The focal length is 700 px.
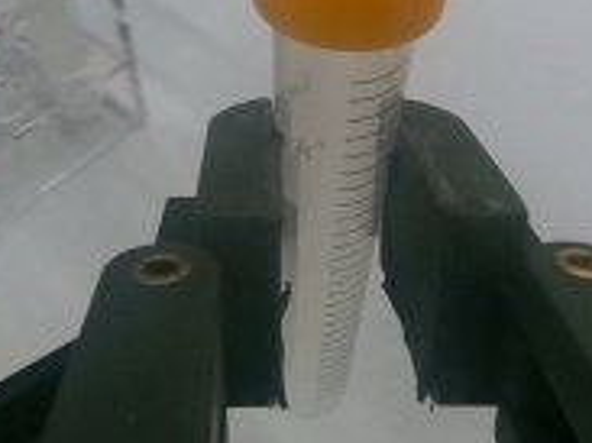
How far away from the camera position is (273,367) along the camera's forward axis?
0.265ft

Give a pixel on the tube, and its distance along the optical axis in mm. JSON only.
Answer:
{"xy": [341, 105], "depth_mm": 74}

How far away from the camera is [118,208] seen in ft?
0.748

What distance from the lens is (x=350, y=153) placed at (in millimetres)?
80

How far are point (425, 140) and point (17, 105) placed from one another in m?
0.158

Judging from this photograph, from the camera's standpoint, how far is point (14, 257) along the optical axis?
21.7 cm

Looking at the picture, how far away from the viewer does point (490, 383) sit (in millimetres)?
85

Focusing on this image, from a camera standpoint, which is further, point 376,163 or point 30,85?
point 30,85

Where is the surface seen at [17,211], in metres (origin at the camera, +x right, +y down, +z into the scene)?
(-0.091, -0.003, 0.227)

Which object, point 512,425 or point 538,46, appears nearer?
point 512,425

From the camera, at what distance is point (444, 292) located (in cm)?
7.8

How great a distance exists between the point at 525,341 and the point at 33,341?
0.162m

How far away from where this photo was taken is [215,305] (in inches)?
2.64

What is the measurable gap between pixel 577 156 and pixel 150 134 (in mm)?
148

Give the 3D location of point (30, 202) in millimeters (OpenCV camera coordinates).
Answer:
(-88, -7, 229)

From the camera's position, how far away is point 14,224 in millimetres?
224

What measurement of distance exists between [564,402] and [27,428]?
51mm

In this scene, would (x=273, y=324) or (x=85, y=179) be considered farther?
(x=85, y=179)
